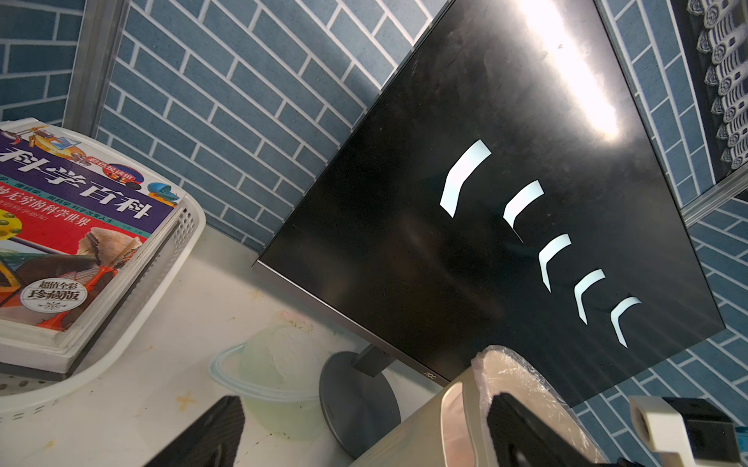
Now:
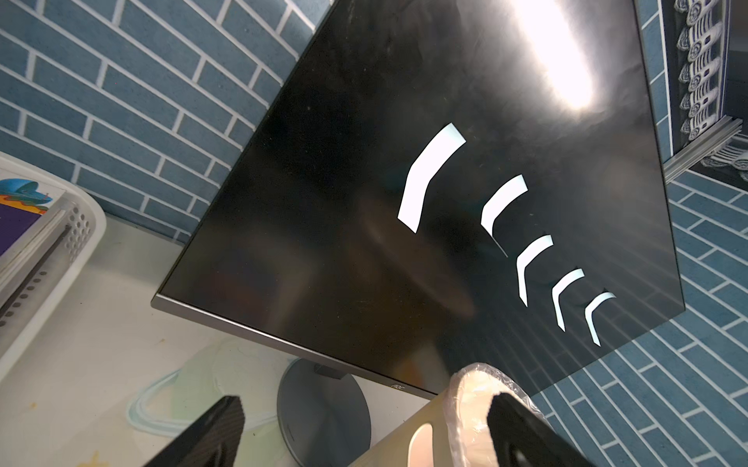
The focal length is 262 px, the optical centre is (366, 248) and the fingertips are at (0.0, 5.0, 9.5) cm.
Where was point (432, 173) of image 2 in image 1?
[465, 177]
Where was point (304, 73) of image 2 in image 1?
[380, 106]
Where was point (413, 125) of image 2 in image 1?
[451, 141]
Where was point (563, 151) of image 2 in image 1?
[572, 163]
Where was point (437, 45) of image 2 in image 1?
[470, 88]
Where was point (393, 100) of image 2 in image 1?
[438, 123]
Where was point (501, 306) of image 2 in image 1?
[527, 302]
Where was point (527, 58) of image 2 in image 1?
[537, 94]
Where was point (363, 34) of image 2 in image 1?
[420, 82]
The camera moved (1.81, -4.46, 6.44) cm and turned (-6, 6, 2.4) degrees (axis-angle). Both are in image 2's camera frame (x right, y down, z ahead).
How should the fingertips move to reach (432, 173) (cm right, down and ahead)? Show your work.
In image 1: (465, 177)
Lens distortion: small
Without the rotation = (465, 177) rotated by (6, -6, -2.4) degrees = (434, 146)
Disparity in y = 146 − 173 = -27 px
Pixels from centre = 146 − 248 = -102 px
Depth = (focal length × move down − pixels from centre × move ahead) ÷ disparity = (262 × (-4.46) − (-102) × 6.44) ÷ (-27) = (-1168.52 − (-656.88)) ÷ (-27) = -511.64 ÷ (-27) = 18.9 cm
Right of the camera ≈ 4.8 cm
Down from the camera ≈ -5.1 cm
From the fingertips = (right, down, depth) − fingertips = (4.8, -5.1, 18.9) − (0.0, 5.0, 9.5) = (4.8, -10.1, 9.4) cm
Between the fingers? no
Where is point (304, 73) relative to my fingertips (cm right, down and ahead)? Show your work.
In image 1: (380, 106)
Lens distortion: small
Without the rotation = (380, 106) rotated by (6, -6, -2.4) degrees = (346, 68)
Disparity in x = 346 − 304 = 42 px
Pixels from centre = 346 − 366 = -20 px
Depth = (focal length × move right − pixels from centre × move ahead) ÷ disparity = (262 × 1.81 − (-20) × 6.44) ÷ 42 = (474.22 − (-128.8)) ÷ 42 = 603.02 ÷ 42 = 14.4 cm
Right of the camera ≈ -3.5 cm
Down from the camera ≈ -9.0 cm
From the fingertips = (right, down, depth) − fingertips = (-3.5, -9.0, 14.4) − (0.0, 5.0, 9.5) = (-3.5, -14.0, 4.9) cm
Between the fingers? no
